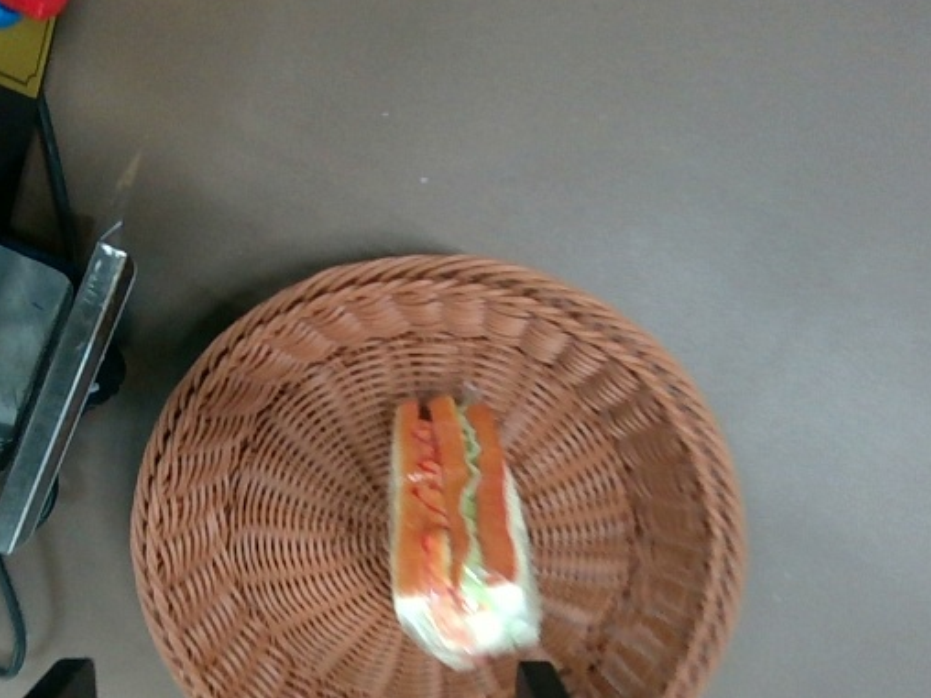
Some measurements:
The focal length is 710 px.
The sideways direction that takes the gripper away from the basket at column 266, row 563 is right.
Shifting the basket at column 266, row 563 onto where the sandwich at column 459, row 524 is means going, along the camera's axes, 9 cm right, 3 cm up and 11 cm back.
